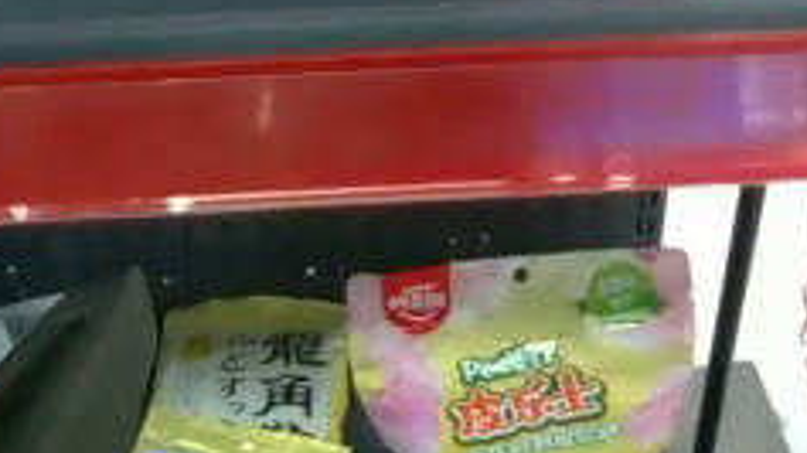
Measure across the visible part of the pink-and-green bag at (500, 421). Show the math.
True size ≈ 15.7 cm
Opposite edges: (376, 432), (684, 405)
Size in the image = √((684 − 376)² + (432 − 405)²) = 309 px
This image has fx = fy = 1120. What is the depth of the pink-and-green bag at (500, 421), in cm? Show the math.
Depth = focal length × true size / size in the image = 1120 × 15.7 / 309 = 56.9 cm
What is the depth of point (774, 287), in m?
1.564
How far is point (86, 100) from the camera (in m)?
0.284
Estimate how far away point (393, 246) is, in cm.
73.7
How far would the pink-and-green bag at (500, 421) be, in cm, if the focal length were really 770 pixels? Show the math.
Depth = focal length × true size / size in the image = 770 × 15.7 / 309 = 39.1 cm
